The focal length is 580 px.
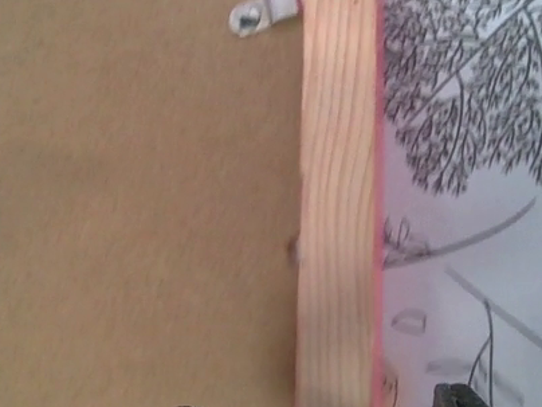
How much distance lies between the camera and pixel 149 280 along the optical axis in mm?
126

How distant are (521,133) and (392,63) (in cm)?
3.2

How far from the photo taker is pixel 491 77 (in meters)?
0.124

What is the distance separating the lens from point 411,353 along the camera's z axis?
120 mm

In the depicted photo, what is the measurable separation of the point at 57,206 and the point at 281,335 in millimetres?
61

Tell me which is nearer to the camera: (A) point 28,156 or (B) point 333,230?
(B) point 333,230

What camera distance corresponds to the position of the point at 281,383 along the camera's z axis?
115 millimetres

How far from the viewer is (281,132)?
12.3 centimetres

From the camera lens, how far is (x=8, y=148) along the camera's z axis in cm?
14.1

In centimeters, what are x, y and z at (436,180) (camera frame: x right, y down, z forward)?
(3.6, -0.5, 12.4)

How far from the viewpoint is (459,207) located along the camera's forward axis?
0.121 m

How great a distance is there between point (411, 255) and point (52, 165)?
0.279 feet

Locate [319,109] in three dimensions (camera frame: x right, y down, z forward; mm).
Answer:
(10, -19, 115)

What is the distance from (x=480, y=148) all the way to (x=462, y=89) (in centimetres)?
1.4

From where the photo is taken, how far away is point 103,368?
0.412 ft

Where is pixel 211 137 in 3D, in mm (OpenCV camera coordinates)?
(-13, -14, 127)

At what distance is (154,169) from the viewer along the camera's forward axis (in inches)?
5.10

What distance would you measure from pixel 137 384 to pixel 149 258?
0.027m

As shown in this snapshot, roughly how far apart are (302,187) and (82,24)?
0.229 feet

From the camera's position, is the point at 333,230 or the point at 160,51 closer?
the point at 333,230
